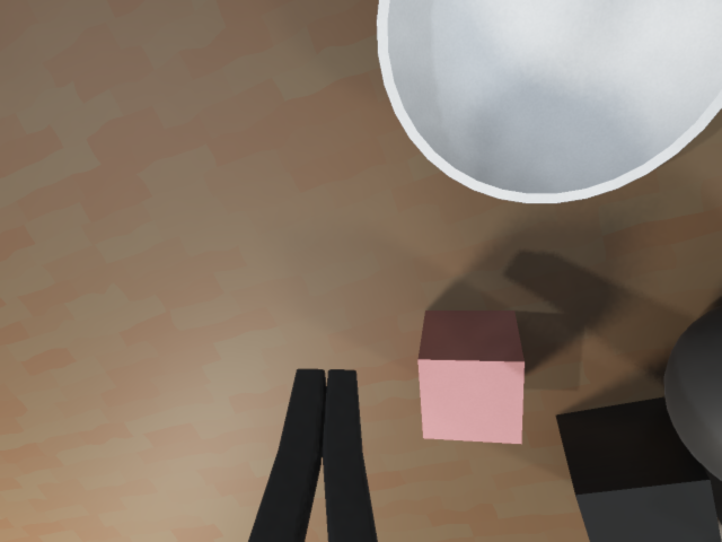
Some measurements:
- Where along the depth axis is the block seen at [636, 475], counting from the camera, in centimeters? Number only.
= 17.0
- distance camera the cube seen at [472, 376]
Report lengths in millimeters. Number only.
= 168
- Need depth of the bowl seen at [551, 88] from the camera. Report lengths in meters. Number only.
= 0.155
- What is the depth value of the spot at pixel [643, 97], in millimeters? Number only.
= 146
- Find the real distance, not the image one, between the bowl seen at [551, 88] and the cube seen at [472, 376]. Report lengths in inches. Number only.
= 3.9
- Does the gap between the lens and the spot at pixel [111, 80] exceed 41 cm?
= No
